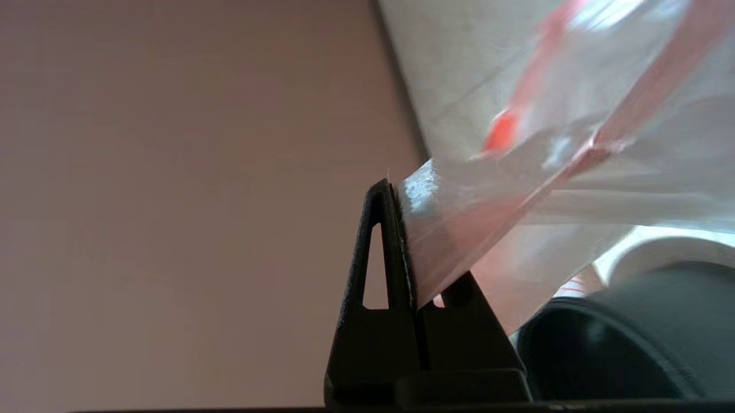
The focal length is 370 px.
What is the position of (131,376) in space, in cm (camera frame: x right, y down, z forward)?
(-47.9, 33.7, 74.5)

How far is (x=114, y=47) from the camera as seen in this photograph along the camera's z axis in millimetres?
867

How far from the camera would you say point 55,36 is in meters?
0.826

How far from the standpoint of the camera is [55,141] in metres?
0.779

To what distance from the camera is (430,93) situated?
3.545 feet

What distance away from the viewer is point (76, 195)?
0.773m

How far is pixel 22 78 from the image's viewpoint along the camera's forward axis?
0.783m

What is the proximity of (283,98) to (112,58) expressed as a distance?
0.401 m

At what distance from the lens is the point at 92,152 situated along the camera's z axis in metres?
0.801

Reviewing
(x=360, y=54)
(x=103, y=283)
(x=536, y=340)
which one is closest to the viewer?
(x=536, y=340)

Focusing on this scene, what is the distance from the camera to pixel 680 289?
47.0 centimetres

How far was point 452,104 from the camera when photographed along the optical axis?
3.345 ft

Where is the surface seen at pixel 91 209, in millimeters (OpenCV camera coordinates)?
(-588, -1, 778)

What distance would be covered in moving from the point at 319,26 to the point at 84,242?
817 millimetres

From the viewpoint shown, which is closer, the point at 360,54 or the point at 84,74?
the point at 84,74

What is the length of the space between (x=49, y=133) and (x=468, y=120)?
37.82 inches

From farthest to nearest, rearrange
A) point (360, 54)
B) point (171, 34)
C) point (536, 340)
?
point (360, 54) → point (171, 34) → point (536, 340)

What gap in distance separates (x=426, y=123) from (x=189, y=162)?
0.669 meters

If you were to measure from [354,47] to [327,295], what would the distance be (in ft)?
2.379

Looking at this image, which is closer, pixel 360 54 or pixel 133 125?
pixel 133 125

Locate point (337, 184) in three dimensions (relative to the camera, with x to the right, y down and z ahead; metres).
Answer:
(-0.083, -0.067, 1.005)

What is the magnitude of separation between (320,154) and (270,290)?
378 millimetres

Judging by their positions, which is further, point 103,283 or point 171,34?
point 171,34
